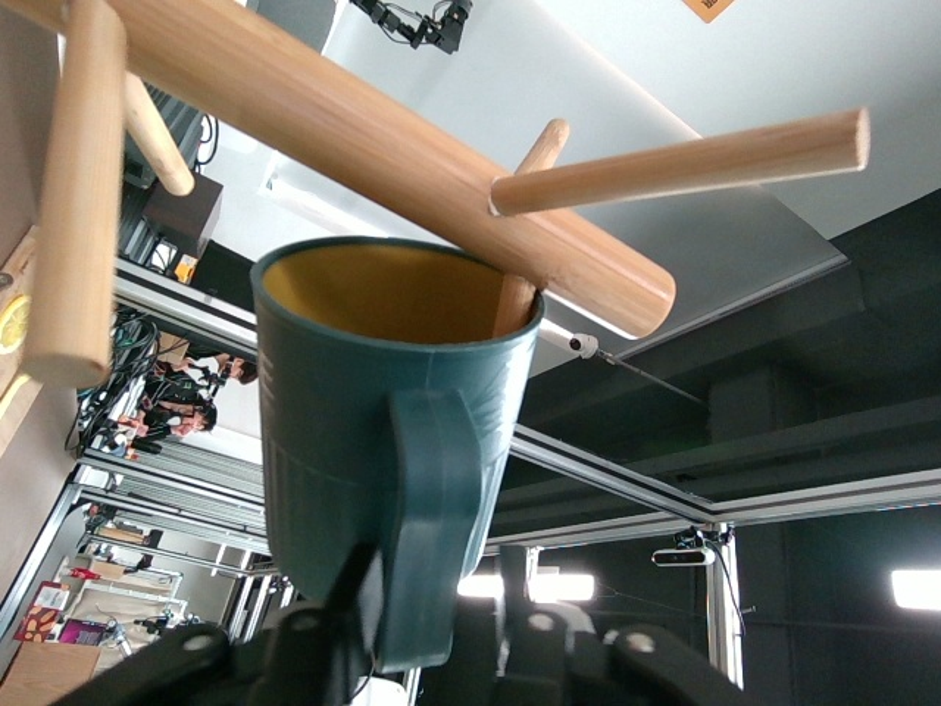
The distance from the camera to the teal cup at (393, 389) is 4.7 inches.
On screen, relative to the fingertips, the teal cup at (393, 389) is higher.
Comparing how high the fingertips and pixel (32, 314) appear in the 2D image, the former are lower.
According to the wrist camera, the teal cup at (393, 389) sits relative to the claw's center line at 2.4 inches up.
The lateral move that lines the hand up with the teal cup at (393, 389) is 0.3 inches left.
